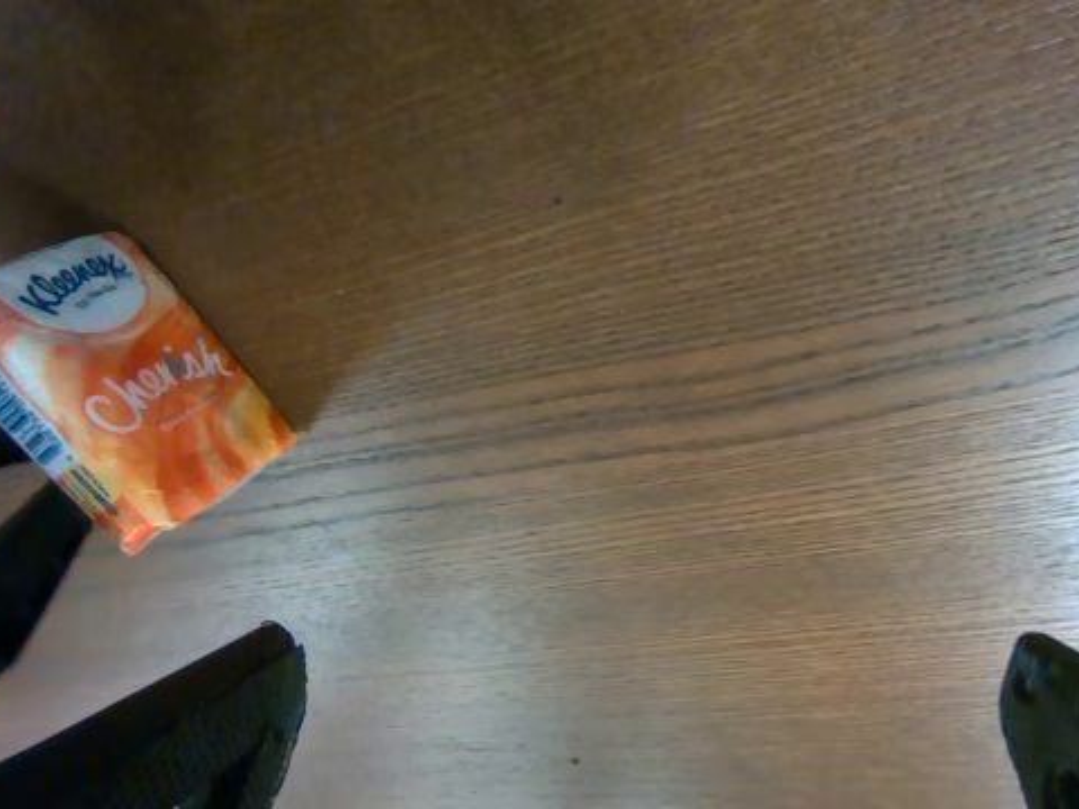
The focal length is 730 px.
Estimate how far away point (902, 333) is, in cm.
17.5
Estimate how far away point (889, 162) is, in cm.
15.9
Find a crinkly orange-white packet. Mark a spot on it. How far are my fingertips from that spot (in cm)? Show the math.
Where the fingertips would meet: pixel (648, 670), depth ≈ 9.5 cm
Crinkly orange-white packet: pixel (88, 358), depth ≈ 18.7 cm
Ahead = object depth − fingertip depth = 18.7 − 9.5 = 9.2 cm
Right of the fingertips ≈ -14.5 cm
Down from the fingertips ≈ -4.6 cm
Total distance = √(ahead² + right² + down²) = √(9.2² + (-14.5)² + (-4.6)²) = 17.8 cm
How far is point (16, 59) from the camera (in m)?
0.19
